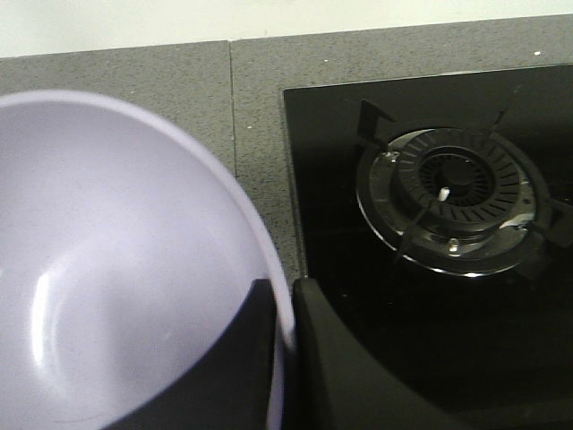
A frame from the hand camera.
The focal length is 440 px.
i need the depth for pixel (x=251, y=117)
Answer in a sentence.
From where the picture was taken, pixel (x=251, y=117) is about 49.3 centimetres away.
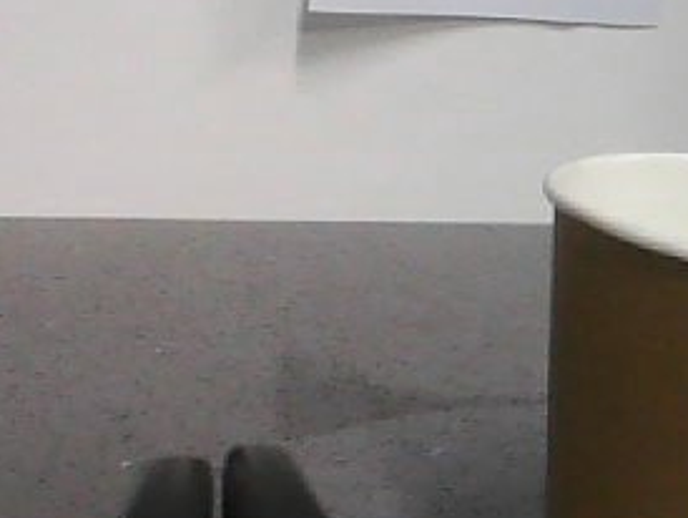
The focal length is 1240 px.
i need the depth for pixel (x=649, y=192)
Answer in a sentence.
From where the picture was taken, pixel (x=649, y=192) is about 31.3 centimetres away.
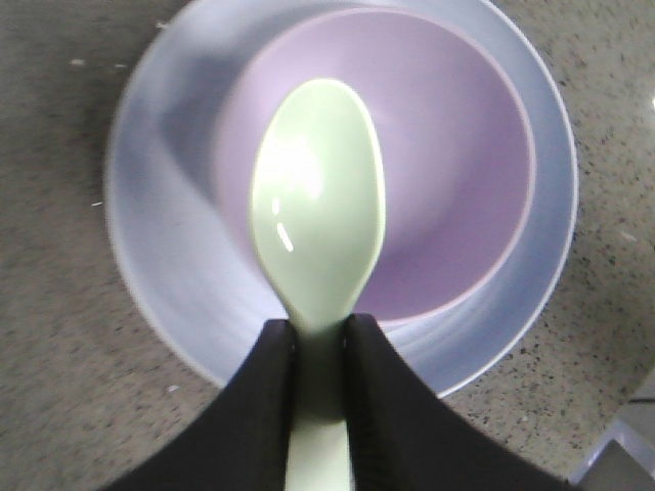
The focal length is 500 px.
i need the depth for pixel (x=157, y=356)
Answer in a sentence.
From where the picture was taken, pixel (x=157, y=356) is about 25.1 centimetres away.
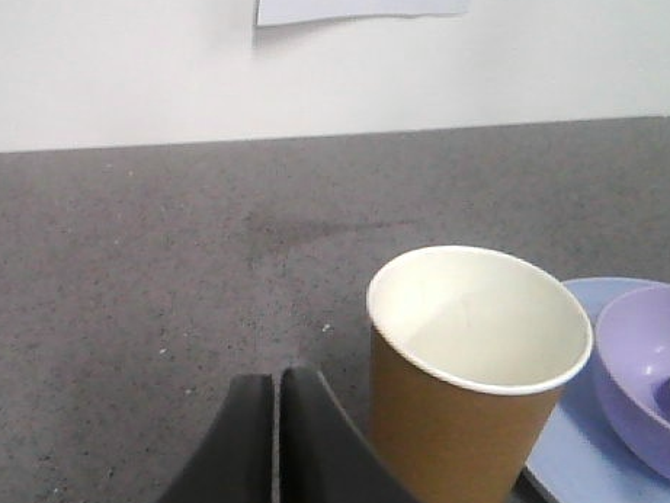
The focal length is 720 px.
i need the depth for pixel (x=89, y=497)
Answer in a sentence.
From where the picture was taken, pixel (x=89, y=497) is about 34.7 centimetres away.
